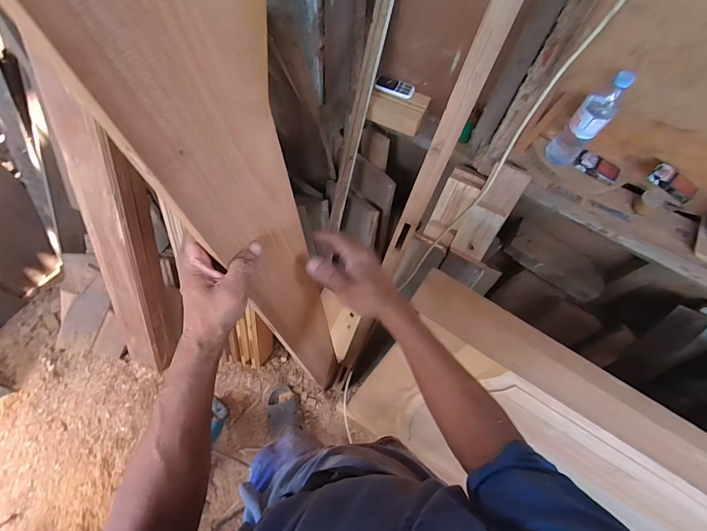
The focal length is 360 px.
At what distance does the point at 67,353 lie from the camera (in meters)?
1.335

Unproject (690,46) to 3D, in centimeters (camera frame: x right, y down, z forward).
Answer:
(59.9, -38.9, 63.1)

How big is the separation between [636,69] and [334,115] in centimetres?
72.9

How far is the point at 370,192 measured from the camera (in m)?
1.167

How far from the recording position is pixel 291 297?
552 mm

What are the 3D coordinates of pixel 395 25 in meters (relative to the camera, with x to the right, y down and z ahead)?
(0.101, -0.578, 0.856)

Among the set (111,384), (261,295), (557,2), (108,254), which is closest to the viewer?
(261,295)

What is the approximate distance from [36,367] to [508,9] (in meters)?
1.740

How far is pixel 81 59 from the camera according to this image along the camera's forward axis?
16.6cm

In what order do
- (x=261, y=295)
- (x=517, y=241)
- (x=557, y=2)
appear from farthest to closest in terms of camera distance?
(x=517, y=241) → (x=557, y=2) → (x=261, y=295)

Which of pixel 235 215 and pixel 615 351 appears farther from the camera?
pixel 615 351

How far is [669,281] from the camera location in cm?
87.9

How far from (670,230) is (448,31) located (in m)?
0.683

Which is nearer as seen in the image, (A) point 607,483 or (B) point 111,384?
(A) point 607,483

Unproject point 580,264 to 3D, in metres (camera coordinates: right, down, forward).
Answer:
(0.653, -0.004, 1.024)

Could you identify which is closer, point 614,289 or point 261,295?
point 261,295

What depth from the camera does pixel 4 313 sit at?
1.437m

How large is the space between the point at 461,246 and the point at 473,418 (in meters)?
0.631

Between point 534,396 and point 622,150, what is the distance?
59.9 cm

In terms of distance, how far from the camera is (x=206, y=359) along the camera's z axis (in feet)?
1.217

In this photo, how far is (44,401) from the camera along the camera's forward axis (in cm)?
124.1

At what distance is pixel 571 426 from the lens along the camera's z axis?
0.665 m

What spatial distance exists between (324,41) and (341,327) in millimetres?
904
